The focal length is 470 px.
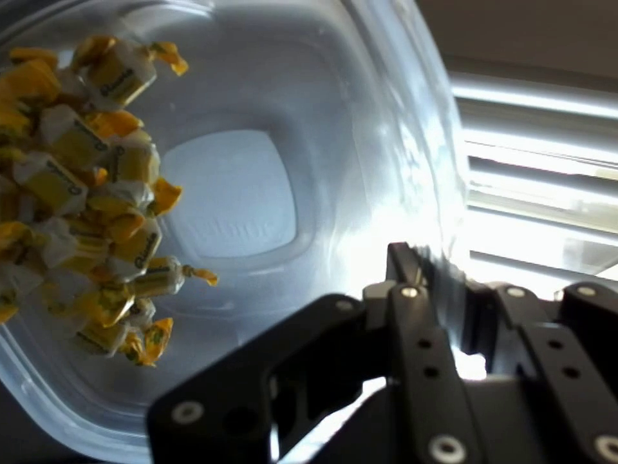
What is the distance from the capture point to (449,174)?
0.151 m

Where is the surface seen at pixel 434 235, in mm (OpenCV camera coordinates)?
(43, 1, 157)

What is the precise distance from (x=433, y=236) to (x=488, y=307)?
4.1cm

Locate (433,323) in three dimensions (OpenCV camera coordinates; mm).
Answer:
(28, 21, 106)

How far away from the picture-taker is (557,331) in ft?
0.324

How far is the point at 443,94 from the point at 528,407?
0.328 ft

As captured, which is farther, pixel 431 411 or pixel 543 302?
pixel 543 302

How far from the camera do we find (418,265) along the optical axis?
0.150 meters

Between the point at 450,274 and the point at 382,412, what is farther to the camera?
the point at 450,274

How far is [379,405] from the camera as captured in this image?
89 mm

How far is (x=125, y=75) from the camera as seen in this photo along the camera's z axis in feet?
0.569

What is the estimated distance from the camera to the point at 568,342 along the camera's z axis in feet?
0.312

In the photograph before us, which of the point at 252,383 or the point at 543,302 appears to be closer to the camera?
the point at 252,383

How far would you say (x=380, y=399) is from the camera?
90 millimetres

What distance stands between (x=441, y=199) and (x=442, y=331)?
62 millimetres

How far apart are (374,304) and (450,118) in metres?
0.066

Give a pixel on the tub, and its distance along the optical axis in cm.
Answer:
(231, 193), 23.4 cm

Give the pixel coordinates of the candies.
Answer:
(57, 193)

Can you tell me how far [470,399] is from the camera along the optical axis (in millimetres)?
87
